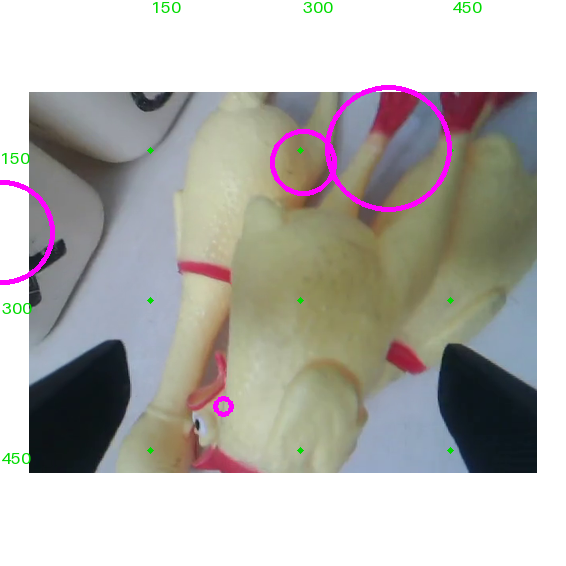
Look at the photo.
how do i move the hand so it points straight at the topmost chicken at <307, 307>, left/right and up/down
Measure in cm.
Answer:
0.8 cm right and 0.6 cm up to line up with the topmost chicken at <307, 307>.
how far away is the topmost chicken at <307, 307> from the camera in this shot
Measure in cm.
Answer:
14.6 cm.
